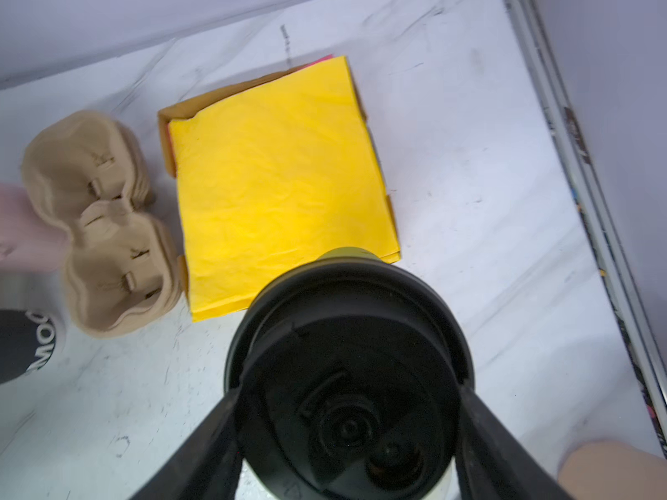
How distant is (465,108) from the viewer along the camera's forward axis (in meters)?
0.33

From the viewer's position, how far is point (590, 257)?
299 millimetres

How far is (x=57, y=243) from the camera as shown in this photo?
0.33m

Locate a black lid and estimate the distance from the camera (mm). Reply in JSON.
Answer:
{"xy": [349, 346], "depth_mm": 79}

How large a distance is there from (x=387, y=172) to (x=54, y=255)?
39.1 centimetres

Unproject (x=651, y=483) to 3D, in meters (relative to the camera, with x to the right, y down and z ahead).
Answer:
(0.239, 0.165, 0.205)

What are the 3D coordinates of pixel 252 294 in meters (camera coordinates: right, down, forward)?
(-0.076, 0.039, 0.267)

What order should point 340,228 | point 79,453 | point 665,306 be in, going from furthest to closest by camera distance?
1. point 79,453
2. point 665,306
3. point 340,228

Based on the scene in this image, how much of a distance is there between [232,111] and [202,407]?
30.0 centimetres

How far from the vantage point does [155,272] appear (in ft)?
1.06

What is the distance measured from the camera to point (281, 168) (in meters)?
0.28

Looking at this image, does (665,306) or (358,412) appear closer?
(358,412)

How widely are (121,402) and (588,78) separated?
0.65 meters

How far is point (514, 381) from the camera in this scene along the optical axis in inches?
11.52

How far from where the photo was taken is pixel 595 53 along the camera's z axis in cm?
30.4

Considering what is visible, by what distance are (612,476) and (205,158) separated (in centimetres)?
45.7

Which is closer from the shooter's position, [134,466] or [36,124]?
[134,466]

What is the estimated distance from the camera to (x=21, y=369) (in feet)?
0.99
